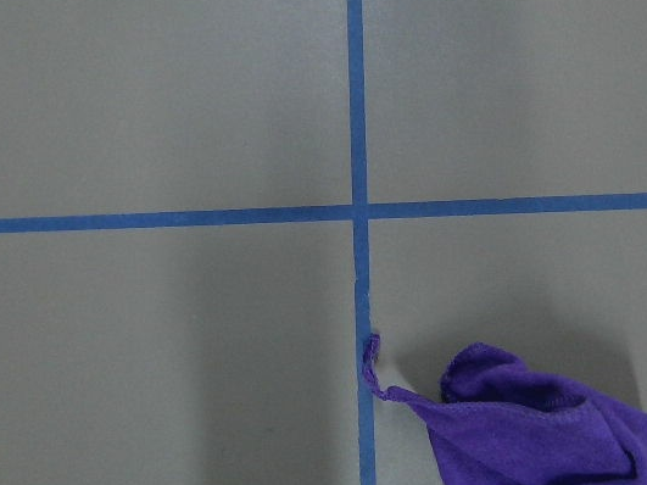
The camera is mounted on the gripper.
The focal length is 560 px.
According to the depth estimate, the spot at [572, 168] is 0.351 metres from the camera.
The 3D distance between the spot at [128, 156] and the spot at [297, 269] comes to 0.140 metres.
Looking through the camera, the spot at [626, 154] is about 0.347 metres away.
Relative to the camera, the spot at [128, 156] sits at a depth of 0.387 metres.
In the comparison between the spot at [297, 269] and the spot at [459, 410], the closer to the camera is the spot at [459, 410].
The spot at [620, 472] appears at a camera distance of 0.314 metres.
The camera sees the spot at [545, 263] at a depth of 0.352 metres.
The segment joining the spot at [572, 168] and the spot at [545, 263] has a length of 0.063 metres.
